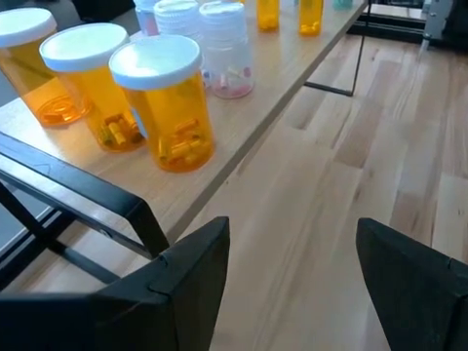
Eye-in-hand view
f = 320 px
The white round cap at x=78, y=49 is positioned to the gripper's left.
To bring the jaws onto the white round cap at x=78, y=49 vertically in the wrist view, the gripper should travel 0.06 m up.
The gripper's remaining advance to be level with the white round cap at x=78, y=49 is 0.08 m.
